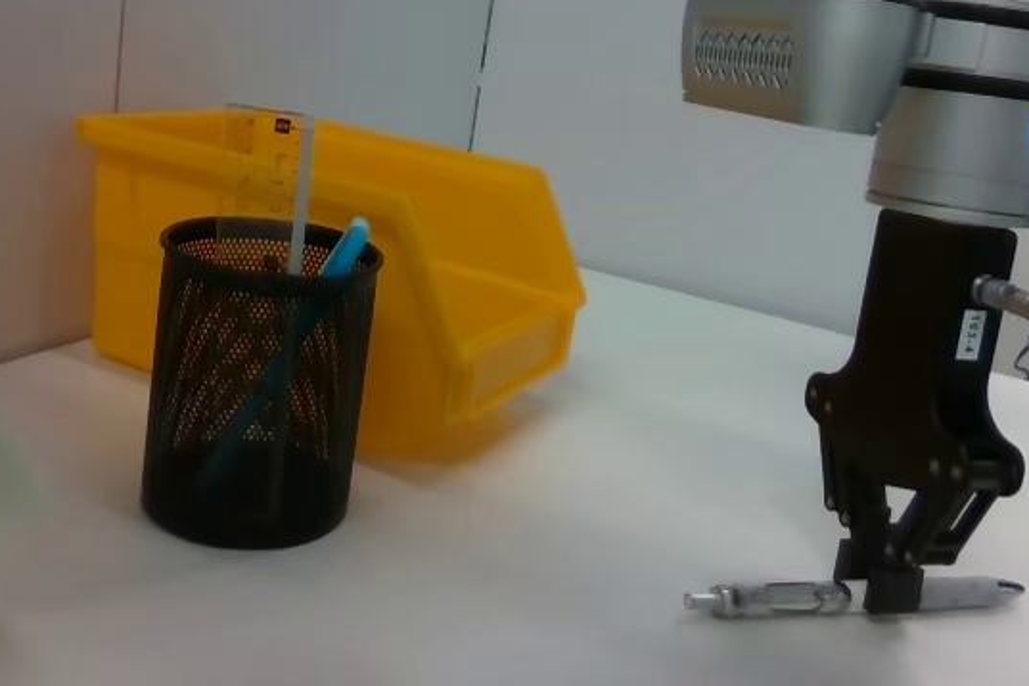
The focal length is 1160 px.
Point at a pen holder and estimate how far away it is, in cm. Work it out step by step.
Location: (261, 345)
Opposite edges: (248, 547), (274, 220)
Apparent size = √((274 − 248)² + (547 − 220)²) = 328 px
Physical size ≈ 12.1 cm
Distance = focal length × physical size / apparent size = 1160 × 12.1 / 328 = 42.8 cm
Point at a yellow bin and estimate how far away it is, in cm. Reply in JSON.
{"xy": [481, 294], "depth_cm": 60.1}
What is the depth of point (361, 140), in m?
0.629
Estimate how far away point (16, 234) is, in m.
0.556
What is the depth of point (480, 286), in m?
0.602
